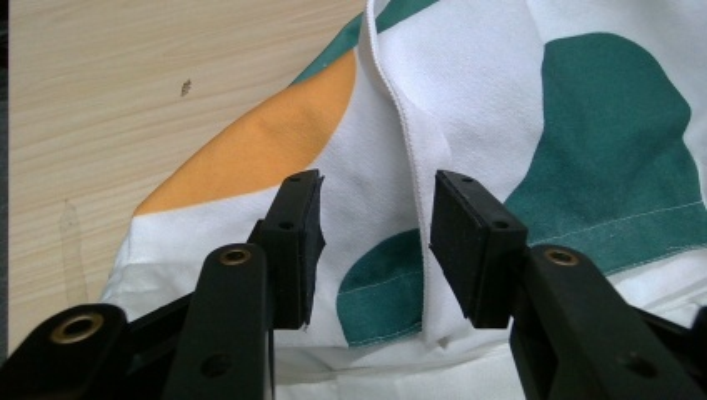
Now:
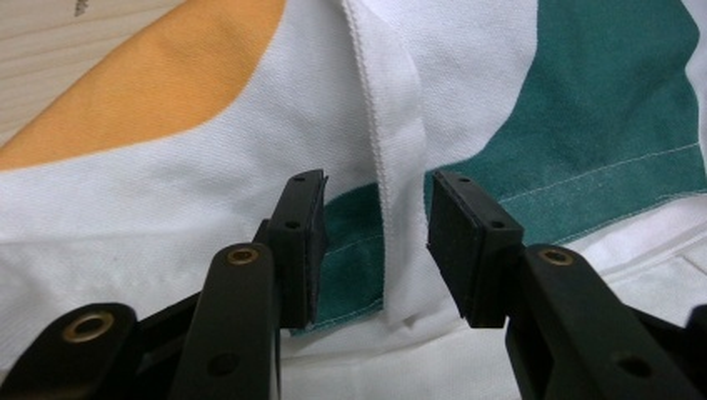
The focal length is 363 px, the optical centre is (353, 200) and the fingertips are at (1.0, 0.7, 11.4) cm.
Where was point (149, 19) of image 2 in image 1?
[251, 107]
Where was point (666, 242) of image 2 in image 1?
[680, 289]
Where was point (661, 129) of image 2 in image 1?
[665, 188]
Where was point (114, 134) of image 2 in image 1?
[224, 188]
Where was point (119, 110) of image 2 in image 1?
[229, 171]
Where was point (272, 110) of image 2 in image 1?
[338, 173]
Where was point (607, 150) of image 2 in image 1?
[616, 206]
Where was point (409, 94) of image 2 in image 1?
[443, 162]
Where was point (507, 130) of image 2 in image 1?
[523, 189]
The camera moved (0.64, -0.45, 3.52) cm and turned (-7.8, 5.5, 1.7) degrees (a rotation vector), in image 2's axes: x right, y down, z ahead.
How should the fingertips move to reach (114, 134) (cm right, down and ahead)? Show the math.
Same point in image 1: (224, 188)
Lens distortion: small
Without the rotation = (224, 188) rotated by (7.8, -5.5, -1.7) degrees = (180, 141)
Shift in x = 180 - 114 = 66 px
Pixels from centre = 180 - 353 = -173 px
Depth = (focal length * move right - pixels from centre * move ahead) / shift = (363 * 0.64 - (-173) * 3.52) / 66 = (232.32 - (-608.96)) / 66 = 841.28 / 66 = 12.7 cm
Right of the camera = (x - centre x) * depth / focal length = (114 - 353) * 12.7 / 363 = -8.4 cm
Down from the camera = (y - centre y) * depth / focal length = (134 - 200) * 12.7 / 363 = -2.3 cm
From the fingertips = (right, down, depth) - fingertips = (-8.4, -2.3, 12.7) - (1.0, 0.7, 11.4) = (-9.4, -3.0, 1.3) cm
Between the fingers? no
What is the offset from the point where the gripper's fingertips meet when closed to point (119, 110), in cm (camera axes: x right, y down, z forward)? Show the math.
Same point in image 1: (229, 171)
Lens distortion: small
Without the rotation = (229, 171) rotated by (7.8, -5.5, -1.7) degrees = (184, 123)
Shift in x = 184 - 119 = 65 px
Pixels from centre = 184 - 353 = -169 px
Depth = (focal length * move right - pixels from centre * move ahead) / shift = (363 * 0.64 - (-169) * 3.52) / 65 = (232.32 - (-594.88)) / 65 = 827.2 / 65 = 12.7 cm
Right of the camera = (x - centre x) * depth / focal length = (119 - 353) * 12.7 / 363 = -8.2 cm
Down from the camera = (y - centre y) * depth / focal length = (110 - 200) * 12.7 / 363 = -3.1 cm
From the fingertips = (right, down, depth) - fingertips = (-8.2, -3.1, 12.7) - (1.0, 0.7, 11.4) = (-9.2, -3.8, 1.3) cm
Between the fingers? no
